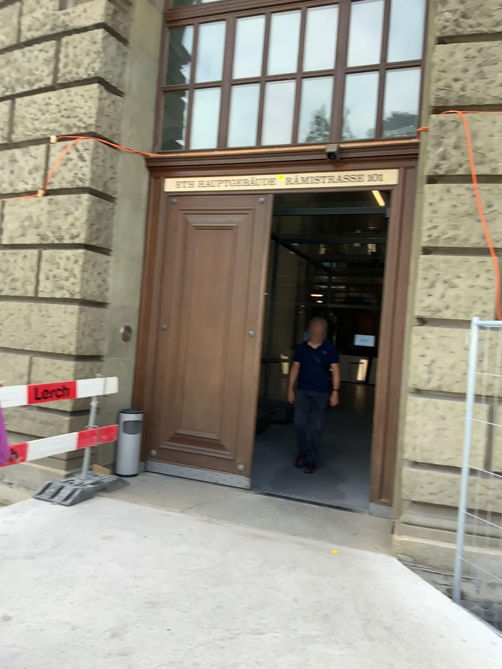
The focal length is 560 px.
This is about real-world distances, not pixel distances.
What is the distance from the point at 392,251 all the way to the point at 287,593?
3003 mm

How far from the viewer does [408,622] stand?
3.05m

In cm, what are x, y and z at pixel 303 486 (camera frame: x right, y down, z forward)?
(46, 137, 498)

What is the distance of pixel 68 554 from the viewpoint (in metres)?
3.57

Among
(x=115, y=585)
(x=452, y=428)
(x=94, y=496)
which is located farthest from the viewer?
(x=94, y=496)

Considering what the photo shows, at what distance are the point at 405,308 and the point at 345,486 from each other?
173cm

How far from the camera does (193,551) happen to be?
3.74m

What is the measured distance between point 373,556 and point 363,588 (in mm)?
408

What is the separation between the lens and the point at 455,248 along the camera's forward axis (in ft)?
12.9

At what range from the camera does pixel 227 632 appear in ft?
9.39

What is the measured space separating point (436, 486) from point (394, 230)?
2.27m

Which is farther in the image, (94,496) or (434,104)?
(94,496)

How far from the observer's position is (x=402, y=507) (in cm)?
398

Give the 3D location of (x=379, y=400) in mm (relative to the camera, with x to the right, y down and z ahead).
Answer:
(1097, 581, 4820)

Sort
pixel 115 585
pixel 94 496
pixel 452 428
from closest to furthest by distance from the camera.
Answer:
1. pixel 115 585
2. pixel 452 428
3. pixel 94 496

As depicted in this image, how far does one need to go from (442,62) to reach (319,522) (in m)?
3.53

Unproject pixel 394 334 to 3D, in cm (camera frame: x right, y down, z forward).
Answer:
(120, 2, 471)

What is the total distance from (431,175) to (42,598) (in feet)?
12.0

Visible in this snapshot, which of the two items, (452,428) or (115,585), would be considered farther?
(452,428)

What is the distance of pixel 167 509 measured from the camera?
445 cm

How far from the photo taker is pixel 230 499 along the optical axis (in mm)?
4758

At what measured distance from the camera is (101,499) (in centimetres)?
460
